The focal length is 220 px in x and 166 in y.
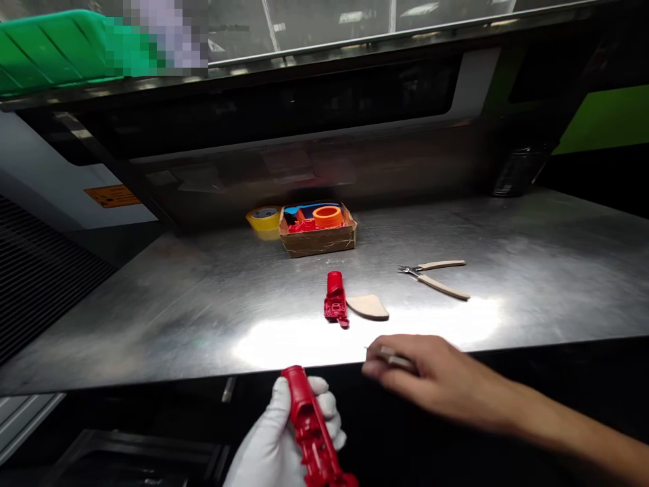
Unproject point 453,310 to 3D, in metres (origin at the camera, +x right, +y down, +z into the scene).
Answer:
(0.189, 0.129, 0.311)

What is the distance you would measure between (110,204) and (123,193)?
83mm

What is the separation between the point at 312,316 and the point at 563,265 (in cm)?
43.7

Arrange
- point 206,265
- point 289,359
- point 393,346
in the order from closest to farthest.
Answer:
1. point 393,346
2. point 289,359
3. point 206,265

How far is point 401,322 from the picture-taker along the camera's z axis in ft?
1.008

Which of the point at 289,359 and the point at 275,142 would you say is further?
the point at 275,142

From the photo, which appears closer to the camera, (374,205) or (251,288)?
(251,288)

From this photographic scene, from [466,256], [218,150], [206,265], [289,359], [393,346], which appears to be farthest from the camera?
[218,150]

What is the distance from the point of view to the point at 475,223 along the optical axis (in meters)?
0.508

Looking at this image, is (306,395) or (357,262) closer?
(306,395)

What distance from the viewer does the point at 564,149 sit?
0.532 meters

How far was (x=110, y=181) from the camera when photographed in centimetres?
61.2

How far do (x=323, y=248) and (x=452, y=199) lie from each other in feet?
1.585

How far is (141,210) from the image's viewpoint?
2.153 feet

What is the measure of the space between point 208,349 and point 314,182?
1.806 feet

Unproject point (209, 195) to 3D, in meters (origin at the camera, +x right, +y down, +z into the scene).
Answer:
(-0.335, -0.186, 0.634)

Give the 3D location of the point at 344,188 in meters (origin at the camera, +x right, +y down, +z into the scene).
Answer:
(0.058, -0.214, 0.626)

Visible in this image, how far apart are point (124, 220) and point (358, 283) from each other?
2.530 feet

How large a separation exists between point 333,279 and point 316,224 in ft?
0.838

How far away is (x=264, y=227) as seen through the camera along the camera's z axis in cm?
62.5

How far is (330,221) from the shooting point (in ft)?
1.786

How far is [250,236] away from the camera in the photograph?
2.028 feet

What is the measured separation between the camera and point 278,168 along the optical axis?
0.588 meters
